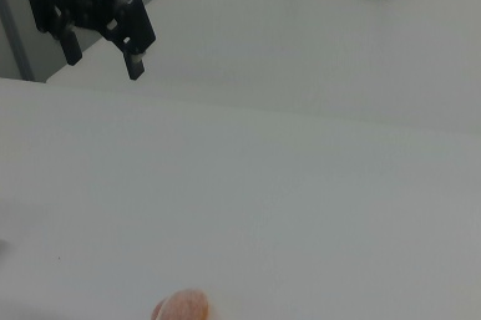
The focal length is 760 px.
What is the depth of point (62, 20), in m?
0.851
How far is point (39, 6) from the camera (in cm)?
86.3
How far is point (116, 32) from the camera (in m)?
0.833
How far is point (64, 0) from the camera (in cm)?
79.6
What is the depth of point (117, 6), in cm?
81.0
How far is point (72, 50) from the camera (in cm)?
90.6
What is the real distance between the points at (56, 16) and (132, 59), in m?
0.117
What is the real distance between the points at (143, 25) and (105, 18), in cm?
4.3
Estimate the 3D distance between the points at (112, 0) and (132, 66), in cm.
8.2
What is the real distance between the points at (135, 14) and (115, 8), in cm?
2.4
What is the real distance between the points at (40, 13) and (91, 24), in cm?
8.0
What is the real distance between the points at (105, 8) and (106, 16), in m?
0.012
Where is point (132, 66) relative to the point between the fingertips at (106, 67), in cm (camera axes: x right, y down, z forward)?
3.6, 0.3, -3.9
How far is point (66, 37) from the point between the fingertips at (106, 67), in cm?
5.8
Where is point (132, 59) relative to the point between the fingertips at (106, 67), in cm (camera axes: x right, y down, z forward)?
3.6, -0.5, -4.6
